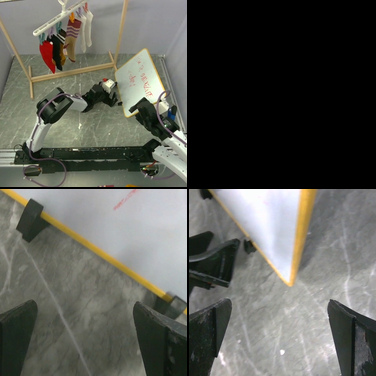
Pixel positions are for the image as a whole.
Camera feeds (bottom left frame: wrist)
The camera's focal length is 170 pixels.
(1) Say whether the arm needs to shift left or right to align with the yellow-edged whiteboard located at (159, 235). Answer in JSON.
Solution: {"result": "right"}
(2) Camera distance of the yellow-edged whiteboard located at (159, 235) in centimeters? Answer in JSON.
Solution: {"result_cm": 13.5}
